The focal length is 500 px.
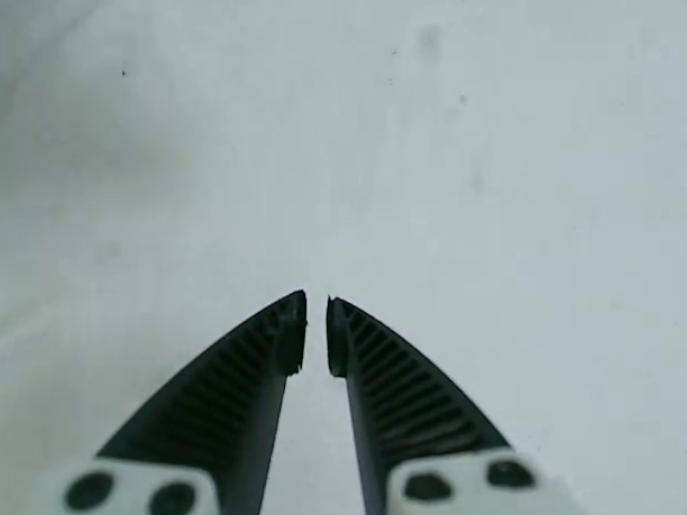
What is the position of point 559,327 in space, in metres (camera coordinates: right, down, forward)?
(0.101, 0.032, 0.236)

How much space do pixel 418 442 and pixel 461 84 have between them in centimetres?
15.0

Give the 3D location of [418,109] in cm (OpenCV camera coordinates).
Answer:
(2.8, -5.6, 19.1)

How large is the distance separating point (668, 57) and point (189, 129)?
0.702ft

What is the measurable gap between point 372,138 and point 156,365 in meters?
0.112

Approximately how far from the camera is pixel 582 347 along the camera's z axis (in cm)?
24.3

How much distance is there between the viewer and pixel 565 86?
0.694 feet

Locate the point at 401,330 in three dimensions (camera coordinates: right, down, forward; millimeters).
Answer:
(24, 30, 207)

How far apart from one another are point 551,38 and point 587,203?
0.238ft

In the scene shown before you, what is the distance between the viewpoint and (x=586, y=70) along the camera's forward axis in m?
0.214

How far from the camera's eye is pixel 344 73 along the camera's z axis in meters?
0.180

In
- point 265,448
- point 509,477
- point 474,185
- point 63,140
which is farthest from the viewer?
point 474,185

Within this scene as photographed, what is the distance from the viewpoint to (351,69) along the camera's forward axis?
0.180 metres

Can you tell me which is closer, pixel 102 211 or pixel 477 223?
pixel 102 211

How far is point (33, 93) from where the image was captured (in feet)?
0.492

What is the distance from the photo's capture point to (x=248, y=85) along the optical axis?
17.0 centimetres

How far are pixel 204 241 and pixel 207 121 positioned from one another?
1.58 inches

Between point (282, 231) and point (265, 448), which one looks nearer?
point (265, 448)

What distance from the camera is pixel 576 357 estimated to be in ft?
0.797

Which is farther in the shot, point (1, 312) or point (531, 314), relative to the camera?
point (531, 314)

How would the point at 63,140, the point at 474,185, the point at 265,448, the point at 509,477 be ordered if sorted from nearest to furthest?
the point at 509,477
the point at 265,448
the point at 63,140
the point at 474,185

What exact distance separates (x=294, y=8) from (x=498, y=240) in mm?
121

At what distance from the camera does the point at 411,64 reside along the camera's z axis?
0.187 metres
